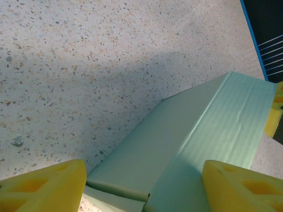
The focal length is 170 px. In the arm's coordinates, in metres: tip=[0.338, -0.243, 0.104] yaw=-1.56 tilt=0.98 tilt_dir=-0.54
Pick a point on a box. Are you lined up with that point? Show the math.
Box: at (199, 133)
Spot straight below the gripper: (84, 165)
Error right in the image ≈ 0.038 m
Error up in the image ≈ 0.022 m
Image right, in the arm's axes = (cos(yaw), sin(yaw)) = (cos(-1.56), sin(-1.56)) = (0.011, -1.000)
Image up, in the arm's axes = (-sin(yaw), cos(yaw)) = (1.000, 0.011)
Move = error right · image right + error up · image up = 0.038 · (0.011, -1.000) + 0.022 · (1.000, 0.011) = (0.022, -0.038) m
Goal = tip + move = (0.338, -0.243) + (0.022, -0.038) = (0.360, -0.281) m
Distance to move = √(0.022² + (-0.038)²) = 0.044 m
Lined up (within 0.02 m)? 0.044 ≥ 0.02, so no
